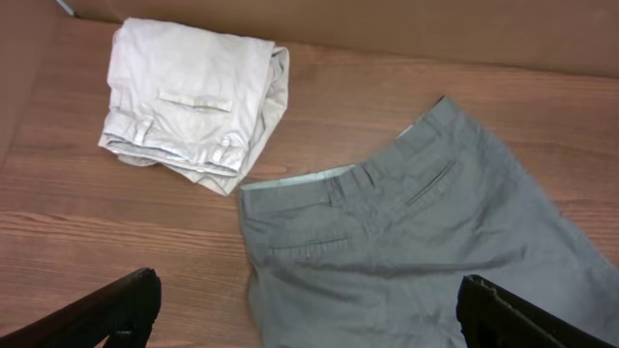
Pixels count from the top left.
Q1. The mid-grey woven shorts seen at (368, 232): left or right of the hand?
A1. right

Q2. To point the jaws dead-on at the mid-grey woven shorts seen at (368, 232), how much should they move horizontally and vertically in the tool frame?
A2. right: 9.5 cm and down: 23.9 cm

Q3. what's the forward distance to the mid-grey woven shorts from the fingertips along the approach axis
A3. approximately 35.0 cm

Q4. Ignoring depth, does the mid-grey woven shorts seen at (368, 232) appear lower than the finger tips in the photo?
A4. no

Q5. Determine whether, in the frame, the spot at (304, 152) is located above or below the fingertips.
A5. above

